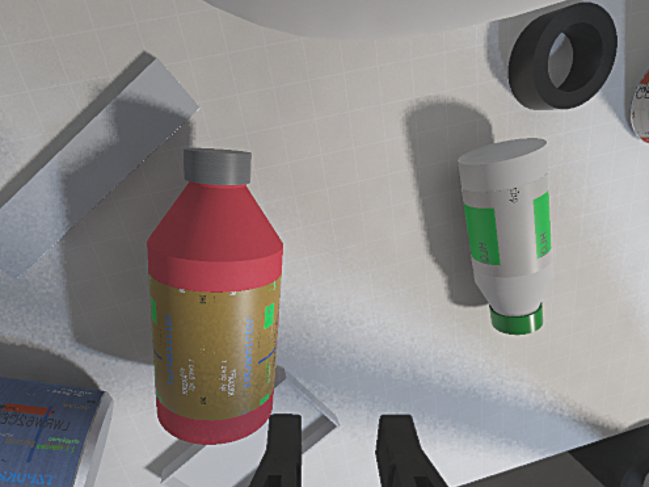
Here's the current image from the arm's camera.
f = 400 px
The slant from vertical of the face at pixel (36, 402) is 4 degrees.
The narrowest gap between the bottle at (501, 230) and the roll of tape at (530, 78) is 18 mm.
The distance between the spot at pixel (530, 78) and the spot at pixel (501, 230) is 81 mm.
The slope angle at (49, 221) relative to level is 0 degrees.
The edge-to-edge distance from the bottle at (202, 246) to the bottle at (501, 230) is 107 mm.
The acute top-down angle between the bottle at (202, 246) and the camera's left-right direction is 84 degrees.
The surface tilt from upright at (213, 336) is 87 degrees.
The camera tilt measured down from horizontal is 68 degrees.
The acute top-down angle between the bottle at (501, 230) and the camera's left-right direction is 74 degrees.
